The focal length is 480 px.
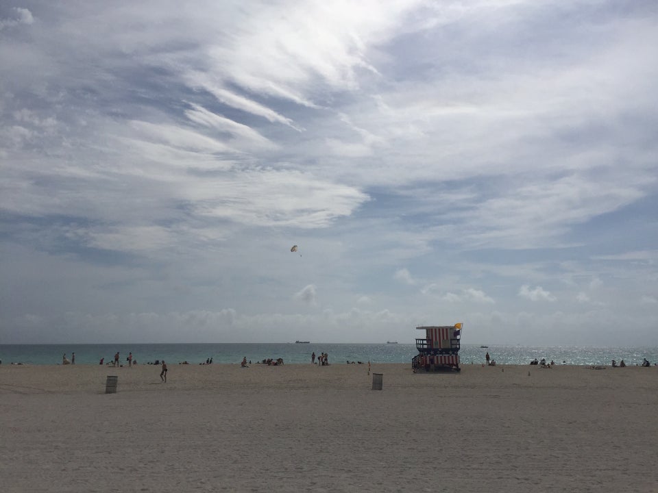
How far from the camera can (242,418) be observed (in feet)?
49.9

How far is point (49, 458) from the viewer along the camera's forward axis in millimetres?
10375

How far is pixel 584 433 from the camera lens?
13.2m

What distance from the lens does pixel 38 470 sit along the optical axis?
952 cm

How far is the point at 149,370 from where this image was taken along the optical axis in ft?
113

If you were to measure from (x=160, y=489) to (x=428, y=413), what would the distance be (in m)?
9.93

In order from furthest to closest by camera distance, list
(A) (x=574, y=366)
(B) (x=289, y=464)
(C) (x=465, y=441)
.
1. (A) (x=574, y=366)
2. (C) (x=465, y=441)
3. (B) (x=289, y=464)

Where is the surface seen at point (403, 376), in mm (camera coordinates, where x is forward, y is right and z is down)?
(29734, 4581, 8043)

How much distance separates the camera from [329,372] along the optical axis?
33.7 m

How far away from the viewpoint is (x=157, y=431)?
43.4 ft

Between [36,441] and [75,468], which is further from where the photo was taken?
[36,441]

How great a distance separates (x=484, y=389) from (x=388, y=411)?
8.91m

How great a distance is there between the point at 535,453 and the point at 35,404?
17.1 meters

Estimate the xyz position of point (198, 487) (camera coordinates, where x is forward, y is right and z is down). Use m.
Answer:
(8.60, -2.33, 4.31)

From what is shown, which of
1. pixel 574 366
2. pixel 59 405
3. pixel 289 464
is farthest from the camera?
pixel 574 366

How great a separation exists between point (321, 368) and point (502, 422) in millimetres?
23807

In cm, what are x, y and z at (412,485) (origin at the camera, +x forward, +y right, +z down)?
(884, 153, 438)

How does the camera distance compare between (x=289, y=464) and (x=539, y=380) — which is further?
(x=539, y=380)

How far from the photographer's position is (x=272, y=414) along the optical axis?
15.9m

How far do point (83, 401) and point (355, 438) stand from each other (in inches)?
473

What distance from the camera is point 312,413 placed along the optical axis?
1620 centimetres

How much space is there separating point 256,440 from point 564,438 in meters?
7.96

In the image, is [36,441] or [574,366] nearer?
[36,441]
